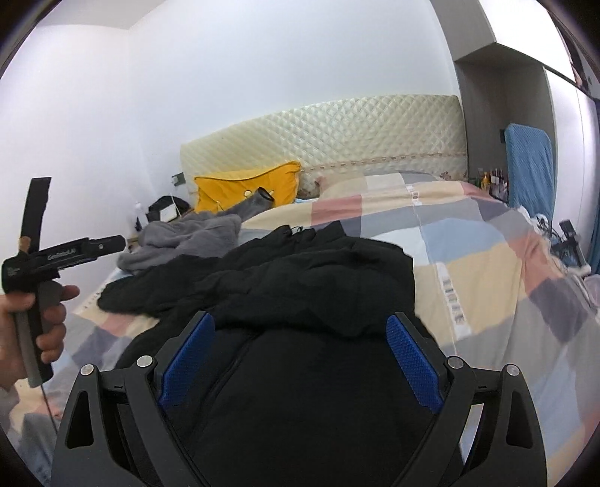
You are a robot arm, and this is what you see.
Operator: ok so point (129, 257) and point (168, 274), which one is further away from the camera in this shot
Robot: point (129, 257)
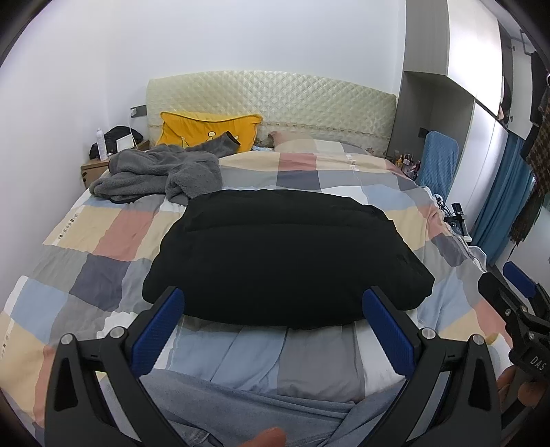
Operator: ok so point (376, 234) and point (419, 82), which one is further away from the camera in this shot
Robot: point (419, 82)
